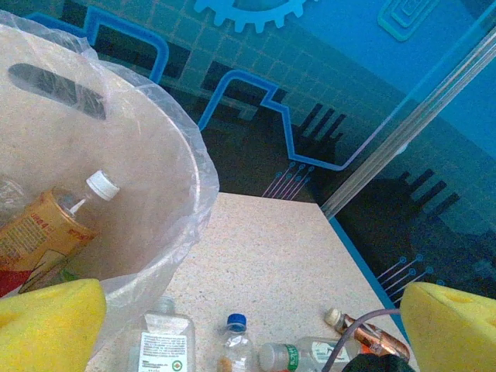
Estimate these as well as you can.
Question: If you cut the picture in two and binned the half without the white cap at (x=101, y=185), which half, left or right, did you bin?
Answer: Right

Question: Because of the bin at (x=155, y=155), which side of the frame is the risky lane, right or left?
Answer: Left

